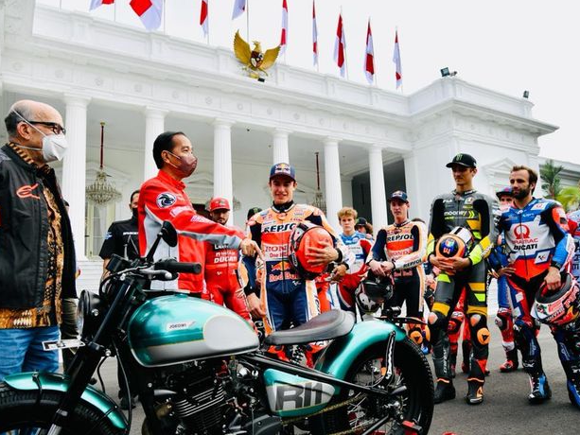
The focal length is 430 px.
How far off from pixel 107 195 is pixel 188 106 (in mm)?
5445

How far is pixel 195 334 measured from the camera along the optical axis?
6.04ft

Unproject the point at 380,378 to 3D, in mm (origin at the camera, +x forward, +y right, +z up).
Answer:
(2635, 557, -989)

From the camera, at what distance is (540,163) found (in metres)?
32.2

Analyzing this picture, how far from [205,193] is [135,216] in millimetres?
17548

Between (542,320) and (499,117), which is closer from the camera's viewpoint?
(542,320)

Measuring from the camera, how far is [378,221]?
20.8m

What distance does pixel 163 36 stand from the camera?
16.3 metres

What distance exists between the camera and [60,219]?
8.20 ft

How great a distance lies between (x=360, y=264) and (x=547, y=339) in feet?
12.0

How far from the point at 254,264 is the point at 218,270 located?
78 centimetres

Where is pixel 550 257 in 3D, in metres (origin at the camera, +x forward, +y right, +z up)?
(4.01, 2.44, -0.38)

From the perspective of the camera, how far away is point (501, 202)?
271 inches

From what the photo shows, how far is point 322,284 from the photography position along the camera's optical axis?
4384 mm

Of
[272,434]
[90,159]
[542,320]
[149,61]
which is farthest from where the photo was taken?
[90,159]

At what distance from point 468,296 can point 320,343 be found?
208 cm

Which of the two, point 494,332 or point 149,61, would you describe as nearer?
point 494,332

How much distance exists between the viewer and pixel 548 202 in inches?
163

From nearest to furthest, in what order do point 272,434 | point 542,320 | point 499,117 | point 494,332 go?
point 272,434 → point 542,320 → point 494,332 → point 499,117

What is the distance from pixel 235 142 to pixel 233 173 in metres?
2.27

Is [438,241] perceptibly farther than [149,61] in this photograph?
No

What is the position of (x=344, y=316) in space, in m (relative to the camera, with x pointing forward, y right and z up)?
(2.54, 0.32, -0.58)

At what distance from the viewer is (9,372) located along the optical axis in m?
2.11
